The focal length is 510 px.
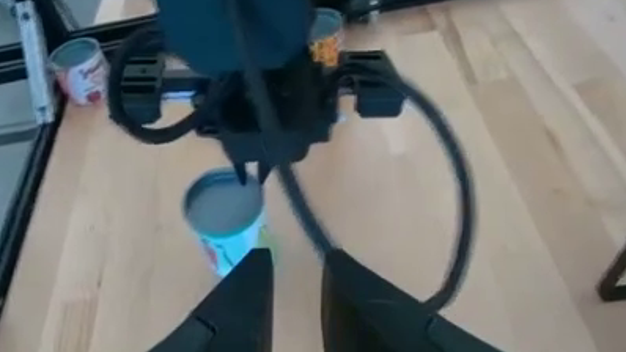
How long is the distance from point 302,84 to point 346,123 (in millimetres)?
293

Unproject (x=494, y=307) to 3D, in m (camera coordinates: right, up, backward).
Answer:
(0.133, -0.098, -0.396)

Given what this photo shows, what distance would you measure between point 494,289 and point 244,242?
0.635ft

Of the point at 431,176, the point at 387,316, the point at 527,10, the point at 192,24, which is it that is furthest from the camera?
the point at 527,10

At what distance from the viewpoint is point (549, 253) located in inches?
16.67

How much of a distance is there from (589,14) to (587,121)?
18.0 cm

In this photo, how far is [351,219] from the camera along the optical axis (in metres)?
0.462

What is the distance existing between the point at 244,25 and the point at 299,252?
0.277 m

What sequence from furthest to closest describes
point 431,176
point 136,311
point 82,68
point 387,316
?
point 82,68 > point 431,176 > point 136,311 > point 387,316

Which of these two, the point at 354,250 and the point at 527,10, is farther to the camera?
the point at 527,10

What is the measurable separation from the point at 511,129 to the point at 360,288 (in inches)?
18.53

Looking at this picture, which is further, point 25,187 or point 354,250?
point 25,187

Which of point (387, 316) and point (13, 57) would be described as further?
point (13, 57)

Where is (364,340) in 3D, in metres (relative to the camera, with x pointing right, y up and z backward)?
(0.008, -0.026, -0.081)

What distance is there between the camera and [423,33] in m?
0.639

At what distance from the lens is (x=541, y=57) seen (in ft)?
1.920

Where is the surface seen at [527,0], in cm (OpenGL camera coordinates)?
(25.4, 21.1, -66.1)

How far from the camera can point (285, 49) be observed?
7.93 inches

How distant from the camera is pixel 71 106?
0.623m

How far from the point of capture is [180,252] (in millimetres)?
452

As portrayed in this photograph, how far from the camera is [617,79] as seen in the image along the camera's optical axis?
0.550 metres

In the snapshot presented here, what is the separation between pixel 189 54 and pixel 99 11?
66.1cm

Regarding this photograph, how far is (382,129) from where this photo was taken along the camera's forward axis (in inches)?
21.08
